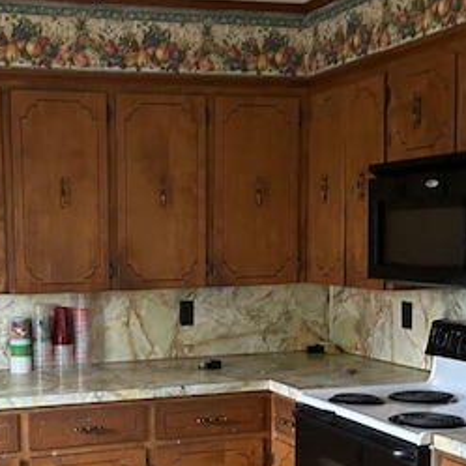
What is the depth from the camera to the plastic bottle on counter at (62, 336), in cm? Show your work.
Edge pixels: (61, 305), (63, 367)
Physical span parallel to the image plane ≈ 27.4 cm
Span in the image = √((63 − 61)² + (367 − 305)²) = 62 px
Focal length ≈ 890 px
Distance = focal length × physical span ÷ span in the image = 890 × 27.4 ÷ 62 = 393.3 cm
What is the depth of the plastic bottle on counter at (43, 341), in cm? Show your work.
Edge pixels: (43, 304), (43, 370)
Physical span parallel to the image plane ≈ 28.9 cm
Span in the image = 370 − 304 = 66 px
Distance = focal length × physical span ÷ span in the image = 890 × 28.9 ÷ 66 = 389.7 cm
